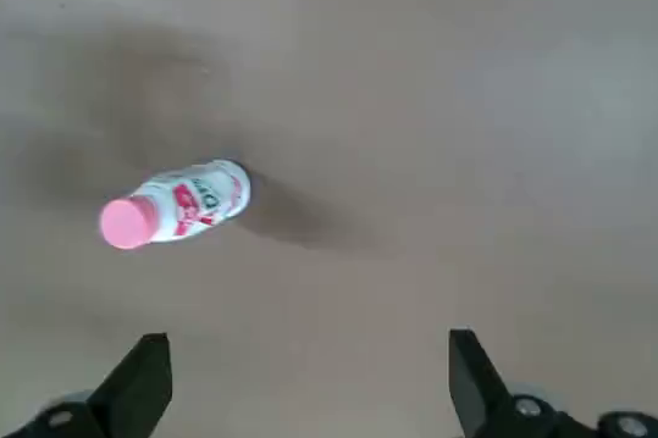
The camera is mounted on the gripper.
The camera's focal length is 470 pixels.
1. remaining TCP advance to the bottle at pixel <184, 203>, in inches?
9.6
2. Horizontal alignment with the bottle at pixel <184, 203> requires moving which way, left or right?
left
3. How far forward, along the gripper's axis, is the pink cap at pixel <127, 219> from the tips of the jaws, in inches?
7.8
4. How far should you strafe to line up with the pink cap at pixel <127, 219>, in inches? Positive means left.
+6.0
